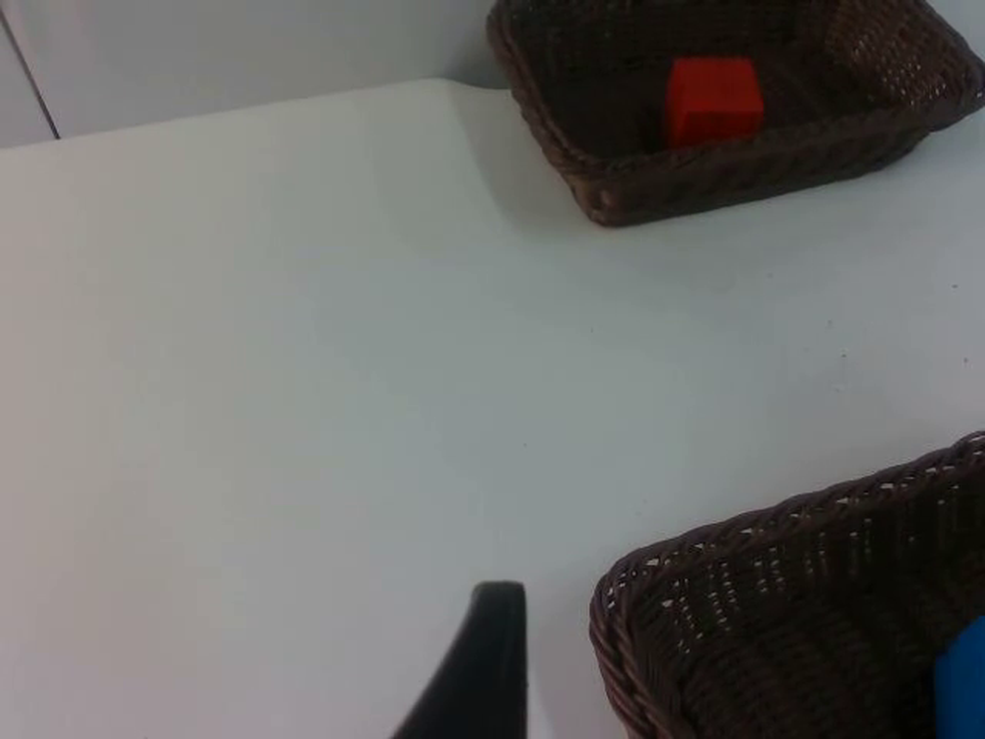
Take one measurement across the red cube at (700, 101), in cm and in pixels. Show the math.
Real span ≈ 5.8 cm
Opposite edges: (665, 103), (760, 98)
Span in pixels = √((760 - 665)² + (103 - 98)²) = 95 px
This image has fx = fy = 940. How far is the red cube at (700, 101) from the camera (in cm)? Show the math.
Depth = focal length × real span / span in pixels = 940 × 5.8 / 95 = 57.4 cm
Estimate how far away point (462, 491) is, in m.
0.492
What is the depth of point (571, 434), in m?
0.514
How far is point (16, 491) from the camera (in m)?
0.491
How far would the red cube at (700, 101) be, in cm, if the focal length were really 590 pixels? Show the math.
Depth = focal length × real span / span in pixels = 590 × 5.8 / 95 = 36.0 cm
